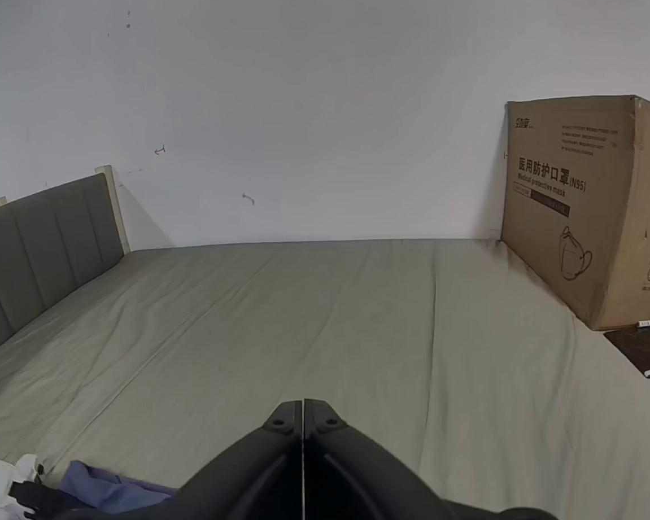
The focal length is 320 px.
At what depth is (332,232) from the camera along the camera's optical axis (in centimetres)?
115.5

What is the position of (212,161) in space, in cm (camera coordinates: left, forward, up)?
(40.5, 108.2, 36.1)

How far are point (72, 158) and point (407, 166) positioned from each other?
1.416m

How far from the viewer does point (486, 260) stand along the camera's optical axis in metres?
0.917

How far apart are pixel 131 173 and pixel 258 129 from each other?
1.847ft

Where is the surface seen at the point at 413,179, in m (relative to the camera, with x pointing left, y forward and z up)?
(-0.308, 1.064, 0.277)

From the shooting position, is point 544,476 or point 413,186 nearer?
point 544,476

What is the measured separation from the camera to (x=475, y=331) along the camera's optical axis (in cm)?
59.1

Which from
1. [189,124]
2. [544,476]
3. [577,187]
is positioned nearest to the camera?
[544,476]

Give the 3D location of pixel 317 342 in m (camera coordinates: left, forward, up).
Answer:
(0.014, 0.591, -0.155)

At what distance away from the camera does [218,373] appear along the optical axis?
0.513m

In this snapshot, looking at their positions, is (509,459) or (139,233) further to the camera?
(139,233)

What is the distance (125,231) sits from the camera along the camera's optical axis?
1.212 metres

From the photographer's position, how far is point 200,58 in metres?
0.935

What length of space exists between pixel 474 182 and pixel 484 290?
48.4cm

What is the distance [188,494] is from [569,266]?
89.0 cm

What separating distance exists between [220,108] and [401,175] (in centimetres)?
67.1

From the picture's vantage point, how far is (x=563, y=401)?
1.282 ft

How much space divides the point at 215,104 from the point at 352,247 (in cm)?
69.5

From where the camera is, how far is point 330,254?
101.2 cm

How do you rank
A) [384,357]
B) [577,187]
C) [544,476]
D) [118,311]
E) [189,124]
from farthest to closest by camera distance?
[189,124], [118,311], [577,187], [384,357], [544,476]

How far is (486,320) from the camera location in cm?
62.4
